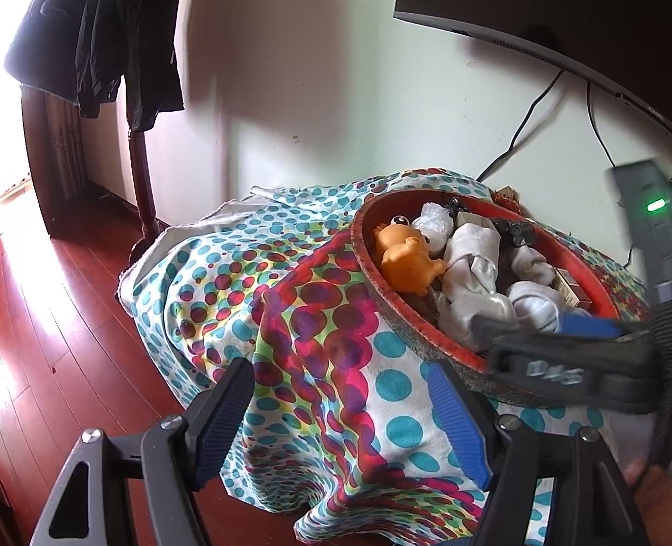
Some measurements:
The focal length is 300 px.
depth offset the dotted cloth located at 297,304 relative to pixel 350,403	40 mm
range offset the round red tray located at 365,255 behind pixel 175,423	163 mm
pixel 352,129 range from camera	623 mm
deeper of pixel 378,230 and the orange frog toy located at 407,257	pixel 378,230
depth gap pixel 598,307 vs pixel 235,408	170 mm
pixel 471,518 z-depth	203 mm
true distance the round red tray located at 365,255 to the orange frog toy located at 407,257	33 mm
